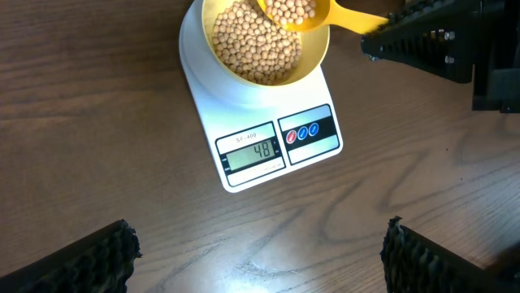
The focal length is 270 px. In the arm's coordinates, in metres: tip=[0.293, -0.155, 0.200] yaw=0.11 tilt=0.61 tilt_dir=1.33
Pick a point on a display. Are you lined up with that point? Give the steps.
Display: at (253, 152)
Spot straight below the gripper: (217, 196)
Offset right in the picture: about 0.037 m
Offset up in the picture: about 0.049 m
Picture right, in the arm's axes = (cos(yaw), sin(yaw)) = (cos(0.11), sin(0.11)) = (0.994, 0.110)
Picture up, in the arm's axes = (-sin(yaw), cos(yaw)) = (-0.110, 0.994)
Move = offset right * picture right + offset up * picture up = 0.037 * (0.994, 0.110) + 0.049 * (-0.110, 0.994) = (0.031, 0.053) m
New position = tip + move = (0.293, -0.155) + (0.031, 0.053) = (0.324, -0.102) m
Length of the move = sqrt(0.031^2 + 0.053^2) = 0.061 m
Lined up (within 0.02 m)? 0.061 >= 0.02, so no
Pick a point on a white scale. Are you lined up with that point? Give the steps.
White scale: at (325, 145)
Spot straight below the gripper: (217, 196)
Offset right in the picture: about 0.122 m
Offset up in the picture: about 0.061 m
Picture right, in the arm's axes = (cos(yaw), sin(yaw)) = (cos(0.11), sin(0.11)) = (0.994, 0.110)
Picture up, in the arm's axes = (-sin(yaw), cos(yaw)) = (-0.110, 0.994)
Move = offset right * picture right + offset up * picture up = 0.122 * (0.994, 0.110) + 0.061 * (-0.110, 0.994) = (0.115, 0.074) m
New position = tip + move = (0.293, -0.155) + (0.115, 0.074) = (0.408, -0.081) m
Length of the move = sqrt(0.115^2 + 0.074^2) = 0.137 m
Lined up (within 0.02 m)? 0.137 >= 0.02, so no
